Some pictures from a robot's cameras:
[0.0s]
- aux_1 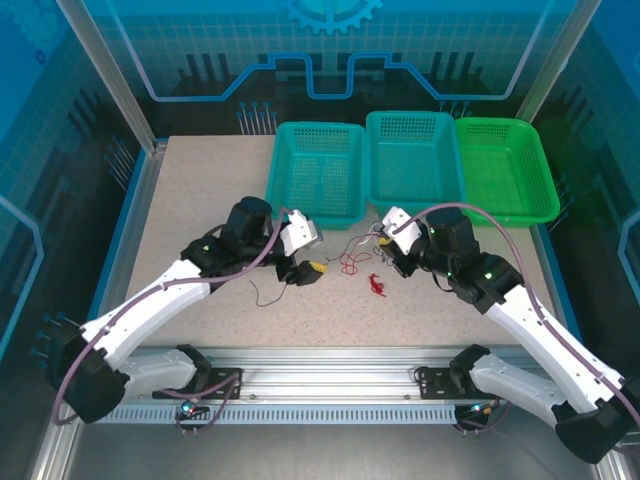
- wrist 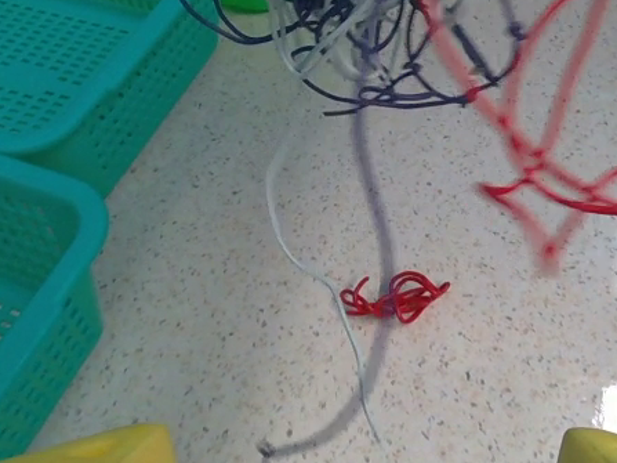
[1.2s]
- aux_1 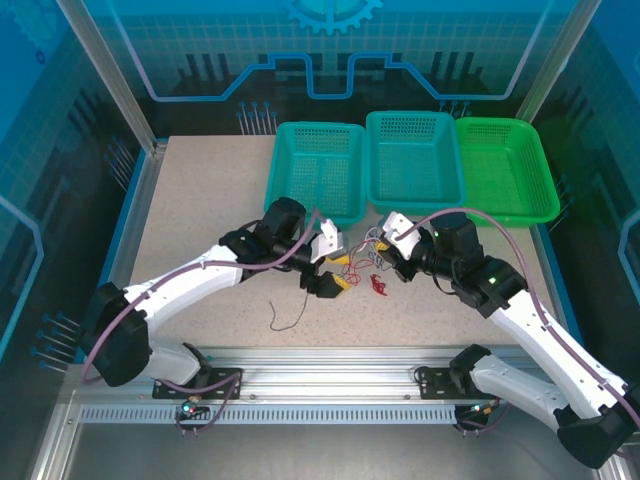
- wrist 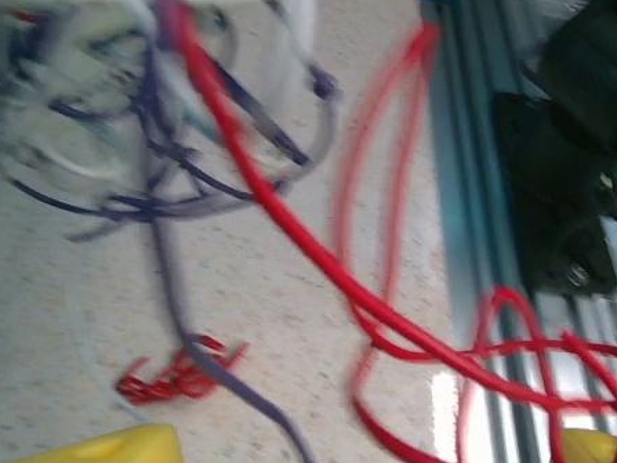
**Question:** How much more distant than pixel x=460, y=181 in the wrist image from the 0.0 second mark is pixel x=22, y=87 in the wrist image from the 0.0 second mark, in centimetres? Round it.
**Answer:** 9 centimetres

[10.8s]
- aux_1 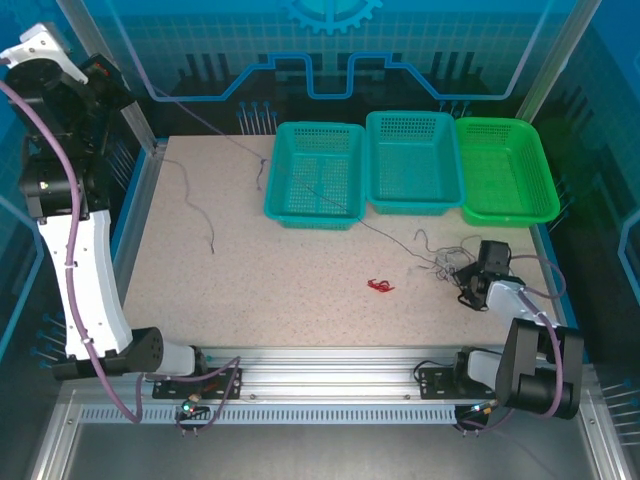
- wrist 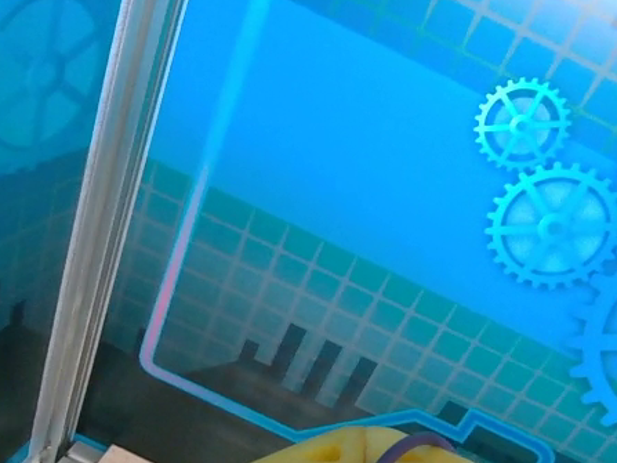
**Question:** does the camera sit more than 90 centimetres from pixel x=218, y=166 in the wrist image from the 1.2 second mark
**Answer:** no

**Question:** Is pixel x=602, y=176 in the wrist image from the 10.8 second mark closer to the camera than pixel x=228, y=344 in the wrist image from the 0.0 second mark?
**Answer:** no

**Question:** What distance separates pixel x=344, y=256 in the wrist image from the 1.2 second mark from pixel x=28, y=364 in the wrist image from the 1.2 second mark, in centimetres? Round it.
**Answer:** 19 centimetres

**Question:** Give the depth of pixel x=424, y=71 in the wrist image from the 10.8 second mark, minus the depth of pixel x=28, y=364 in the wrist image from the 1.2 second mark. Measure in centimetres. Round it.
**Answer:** 17 centimetres

